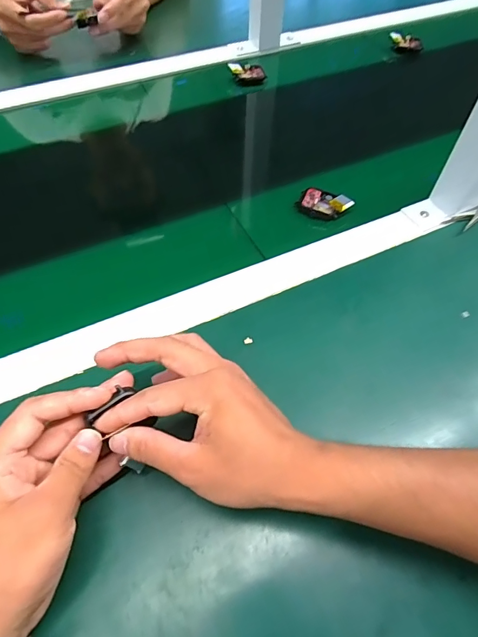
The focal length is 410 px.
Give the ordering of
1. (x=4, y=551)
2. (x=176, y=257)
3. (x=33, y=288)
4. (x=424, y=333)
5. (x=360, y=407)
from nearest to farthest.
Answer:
(x=4, y=551)
(x=360, y=407)
(x=424, y=333)
(x=33, y=288)
(x=176, y=257)

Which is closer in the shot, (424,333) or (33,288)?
(424,333)

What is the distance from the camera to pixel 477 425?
12.94 inches

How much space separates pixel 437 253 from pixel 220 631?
0.377 metres

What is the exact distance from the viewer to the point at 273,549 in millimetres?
275

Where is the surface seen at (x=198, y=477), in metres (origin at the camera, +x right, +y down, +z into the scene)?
(-0.023, 0.091, 0.235)

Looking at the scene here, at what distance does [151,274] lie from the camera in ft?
3.030

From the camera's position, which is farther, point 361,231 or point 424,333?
point 361,231

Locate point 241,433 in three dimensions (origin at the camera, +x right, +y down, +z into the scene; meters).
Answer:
(0.002, 0.067, 0.239)

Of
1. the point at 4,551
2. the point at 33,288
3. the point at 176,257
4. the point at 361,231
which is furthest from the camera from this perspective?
the point at 176,257

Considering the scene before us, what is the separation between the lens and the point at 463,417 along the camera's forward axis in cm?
33.2

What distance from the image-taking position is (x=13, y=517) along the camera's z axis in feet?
0.702

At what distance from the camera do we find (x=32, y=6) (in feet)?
2.013

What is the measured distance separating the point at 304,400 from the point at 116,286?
25.59 inches

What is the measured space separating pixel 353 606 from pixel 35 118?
108.7 centimetres

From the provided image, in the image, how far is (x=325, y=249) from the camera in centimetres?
42.3

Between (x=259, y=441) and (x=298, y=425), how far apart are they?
0.098 meters

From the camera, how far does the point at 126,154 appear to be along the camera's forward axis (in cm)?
102.7

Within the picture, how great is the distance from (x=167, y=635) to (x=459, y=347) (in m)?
0.317

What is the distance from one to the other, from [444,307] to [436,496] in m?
0.213

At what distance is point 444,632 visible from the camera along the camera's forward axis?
25.7 cm

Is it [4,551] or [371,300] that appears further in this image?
[371,300]

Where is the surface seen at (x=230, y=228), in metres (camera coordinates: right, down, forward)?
(-0.021, -0.229, 1.048)
